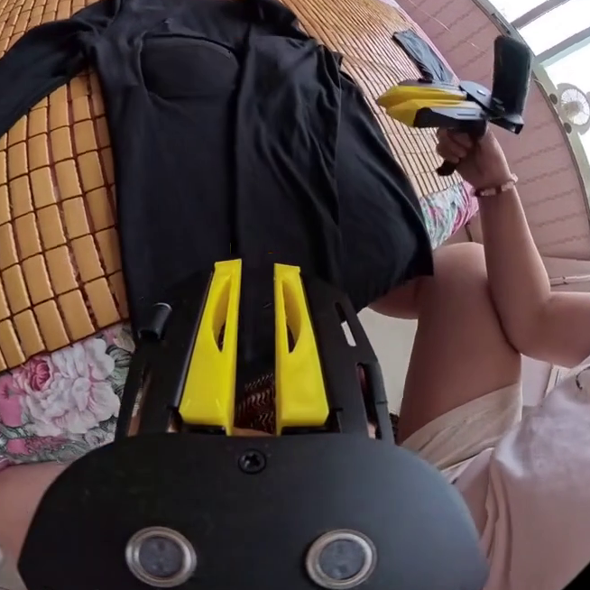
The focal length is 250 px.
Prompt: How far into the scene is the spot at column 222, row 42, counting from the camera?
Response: approx. 19.8 cm

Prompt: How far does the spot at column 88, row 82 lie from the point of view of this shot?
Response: approx. 13.6 cm

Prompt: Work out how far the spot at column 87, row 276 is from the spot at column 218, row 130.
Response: approx. 17.8 cm

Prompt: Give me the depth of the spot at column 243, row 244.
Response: approx. 20.9 cm

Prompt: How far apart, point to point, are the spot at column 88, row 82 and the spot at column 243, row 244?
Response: approx. 23.8 cm

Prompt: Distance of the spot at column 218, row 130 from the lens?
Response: approx. 20.3 cm

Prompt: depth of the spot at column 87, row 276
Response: approx. 15.0 cm

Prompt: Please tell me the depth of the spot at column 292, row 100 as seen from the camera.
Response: approx. 23.3 cm

